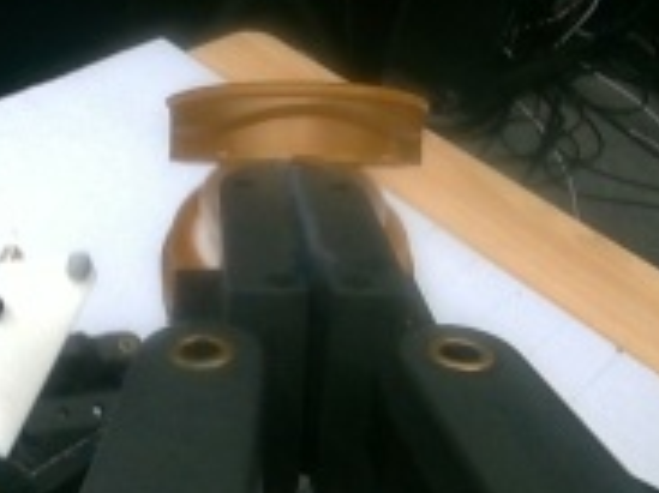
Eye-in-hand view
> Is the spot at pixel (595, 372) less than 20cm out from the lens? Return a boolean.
False
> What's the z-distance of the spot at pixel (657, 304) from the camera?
49.3cm
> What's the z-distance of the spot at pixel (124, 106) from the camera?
53.8cm
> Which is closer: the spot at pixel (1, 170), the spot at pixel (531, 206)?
The spot at pixel (1, 170)
